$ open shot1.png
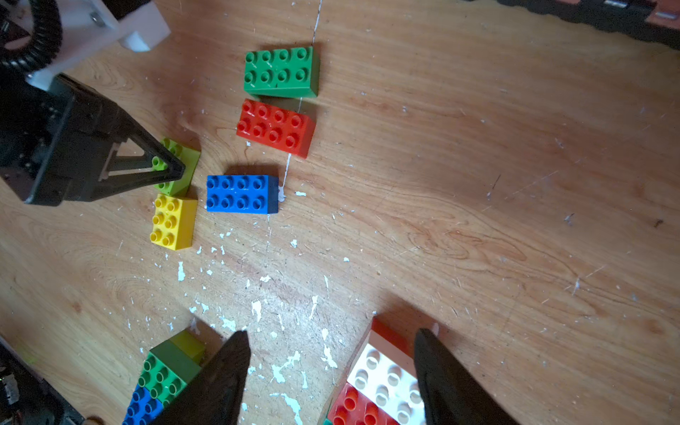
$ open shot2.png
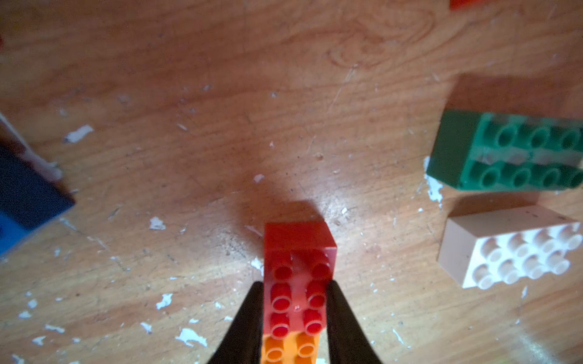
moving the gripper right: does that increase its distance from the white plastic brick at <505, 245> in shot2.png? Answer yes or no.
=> No
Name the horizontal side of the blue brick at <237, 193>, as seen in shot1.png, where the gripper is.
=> Right
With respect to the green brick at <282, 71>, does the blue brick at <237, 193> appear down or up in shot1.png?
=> Down
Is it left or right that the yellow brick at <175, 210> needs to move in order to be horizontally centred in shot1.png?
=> Right
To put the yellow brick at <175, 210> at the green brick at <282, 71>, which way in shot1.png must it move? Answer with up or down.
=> Up
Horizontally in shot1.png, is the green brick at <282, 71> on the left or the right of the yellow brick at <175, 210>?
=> Right
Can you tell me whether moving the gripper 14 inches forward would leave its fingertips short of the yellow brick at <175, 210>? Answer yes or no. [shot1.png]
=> No
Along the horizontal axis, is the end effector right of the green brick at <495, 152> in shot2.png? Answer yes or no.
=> No
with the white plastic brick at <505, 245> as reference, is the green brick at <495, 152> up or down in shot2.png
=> Up
